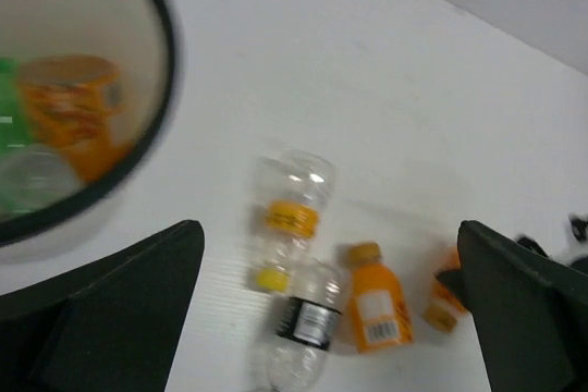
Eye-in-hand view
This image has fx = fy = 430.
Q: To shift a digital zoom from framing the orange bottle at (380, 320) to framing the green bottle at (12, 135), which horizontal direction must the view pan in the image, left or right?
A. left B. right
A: A
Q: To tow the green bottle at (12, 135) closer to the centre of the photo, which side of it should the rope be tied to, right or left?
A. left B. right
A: B
